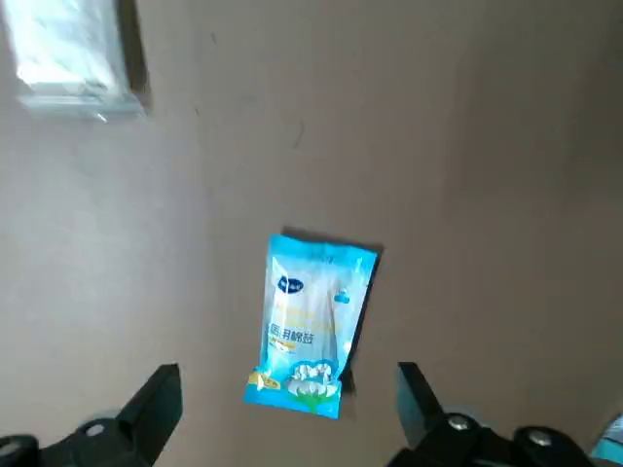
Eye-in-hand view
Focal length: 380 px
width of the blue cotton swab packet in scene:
86 millimeters
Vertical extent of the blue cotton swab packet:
17 millimeters
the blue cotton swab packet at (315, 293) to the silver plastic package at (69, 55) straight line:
268 millimeters
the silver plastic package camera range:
276 millimeters
